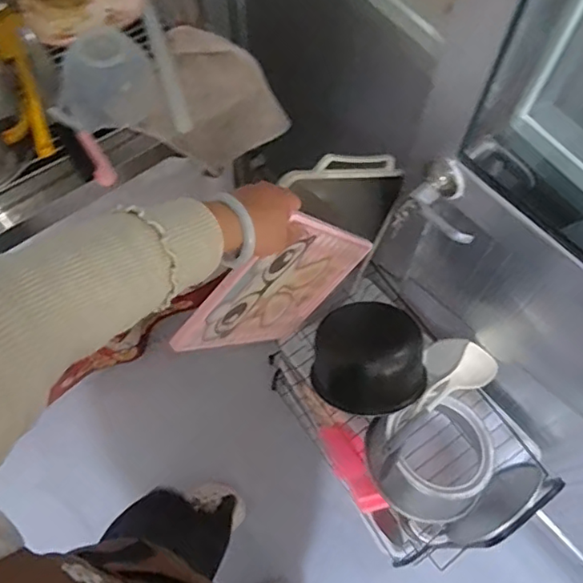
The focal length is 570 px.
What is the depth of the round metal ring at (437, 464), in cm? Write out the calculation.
Edge pixels: (365, 458), (494, 458)
Physical size ≈ 21.1 cm
Apparent size = 494 - 365 = 129 px
Depth = focal length × physical size / apparent size = 570 × 21.1 / 129 = 93.2 cm
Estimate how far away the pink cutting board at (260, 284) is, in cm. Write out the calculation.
Edge pixels: (307, 215), (177, 352)
Physical size ≈ 26.7 cm
Apparent size = √((307 - 177)² + (352 - 215)²) = 189 px
Depth = focal length × physical size / apparent size = 570 × 26.7 / 189 = 80.5 cm
